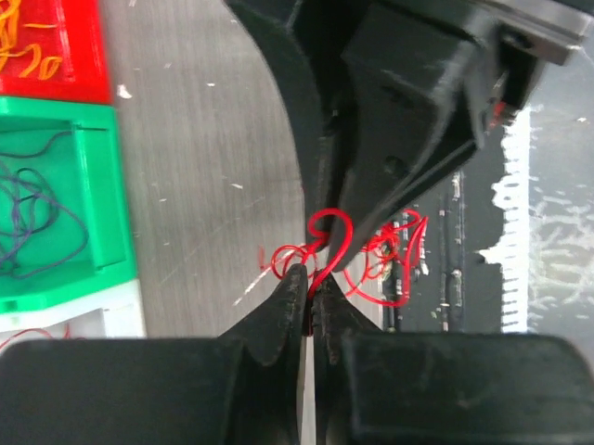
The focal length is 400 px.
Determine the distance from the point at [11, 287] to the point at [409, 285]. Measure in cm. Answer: Roughly 29.4 centimetres.
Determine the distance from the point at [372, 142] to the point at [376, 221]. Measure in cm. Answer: Roughly 4.4 centimetres.
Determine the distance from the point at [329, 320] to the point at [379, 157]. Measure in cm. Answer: Roughly 4.9 centimetres.
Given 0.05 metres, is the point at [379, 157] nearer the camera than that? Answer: No.
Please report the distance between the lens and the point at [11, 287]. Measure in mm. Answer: Roughly 253 millimetres.
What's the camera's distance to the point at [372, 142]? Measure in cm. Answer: Roughly 10.9 centimetres.
